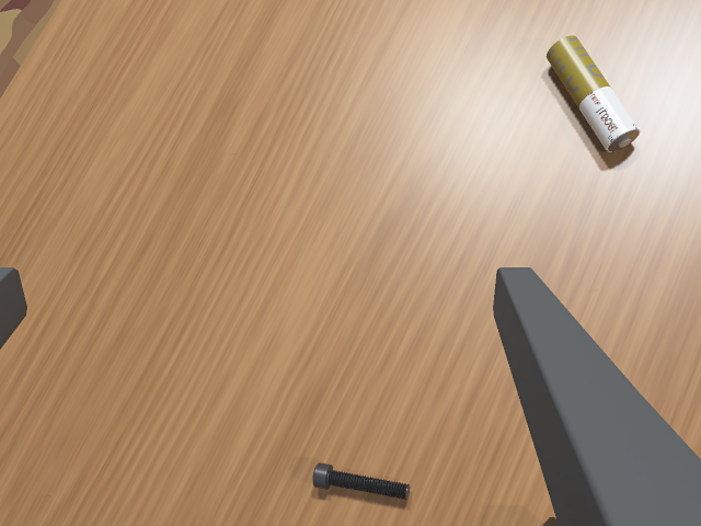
**How far left or right, up or down, and forward or back must the fingertips move to reach the battery?**
I'd say 11.4 cm to the right, 0.8 cm up and 14.3 cm forward.

**Moving forward 4 cm along where it's aimed, does the hand stay short of the bolt at 357,482?**
Yes

**How far left or right, up or down, and forward or back must the fingertips move to reach the spot at 84,23?**
12.6 cm to the left, 1.8 cm up and 25.9 cm forward to get there.

**Tell the distance of the fingers tips to the spot at 656,10.**
That's about 23.4 cm.

**How far must the end effector move forward until its tips are level with the spot at 627,103?**
About 15.1 cm along the axis.

**In image terms, is the bolt at 357,482 left of the end effector?**
No

**In the tool frame, what is the left/right and up/down move toward the spot at 627,103?**
13.2 cm to the right and 0.3 cm up should do it.

**In the wrist cam view, is the bolt at 357,482 up or down from where the gripper points, and by how much?**
It's 11.7 cm down.

